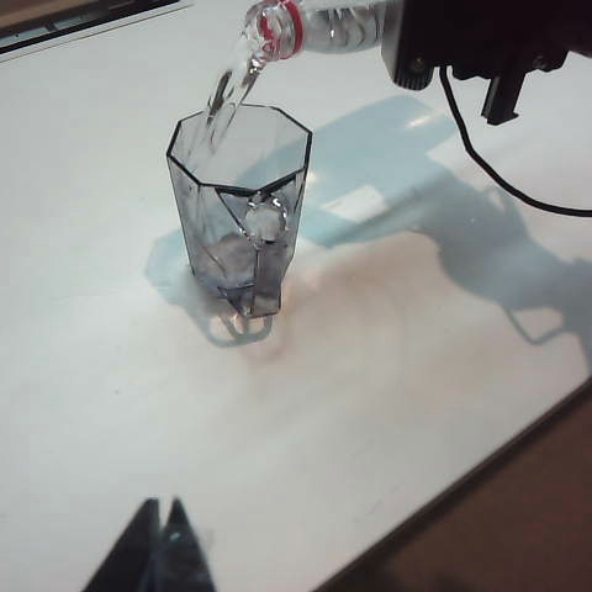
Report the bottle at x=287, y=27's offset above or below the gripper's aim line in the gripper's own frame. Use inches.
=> In the end effector's frame, the vertical correction needed to align with the bottle at x=287, y=27 is 2.3 in up.
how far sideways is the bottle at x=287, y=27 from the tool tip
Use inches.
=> The TCP must translate sideways to align with the bottle at x=287, y=27, by 1.8 in to the right.
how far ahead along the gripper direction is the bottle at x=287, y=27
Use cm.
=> The along-axis distance from the fingertips to the bottle at x=287, y=27 works out to 27.5 cm.
